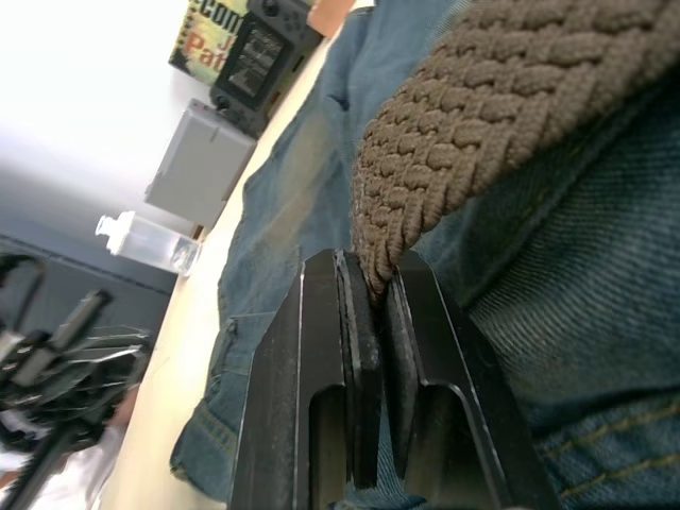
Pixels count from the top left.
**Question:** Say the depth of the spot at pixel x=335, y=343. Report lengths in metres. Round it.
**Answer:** 0.06 m.

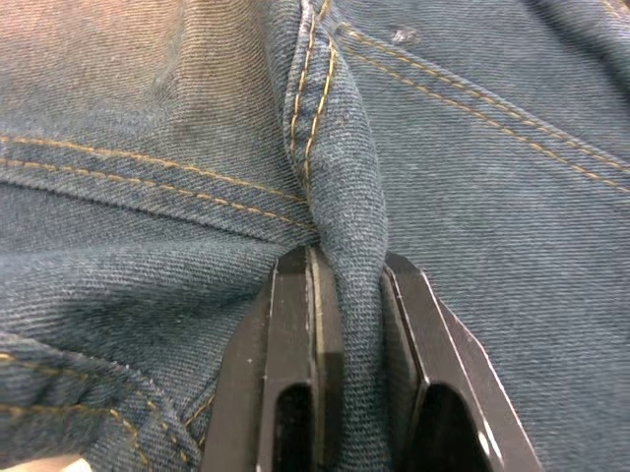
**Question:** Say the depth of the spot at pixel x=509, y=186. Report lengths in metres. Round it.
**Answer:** 0.10 m.

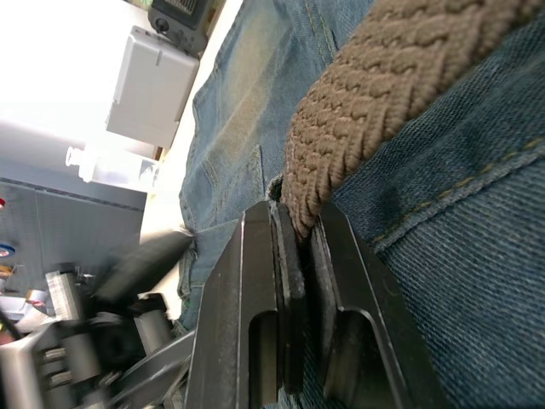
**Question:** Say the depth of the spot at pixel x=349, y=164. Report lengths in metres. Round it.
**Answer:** 0.06 m.

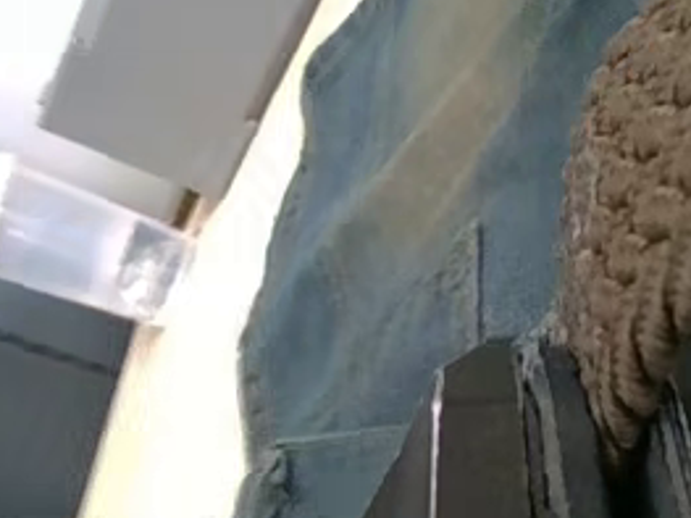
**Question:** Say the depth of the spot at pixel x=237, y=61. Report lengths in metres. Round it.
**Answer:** 0.67 m.

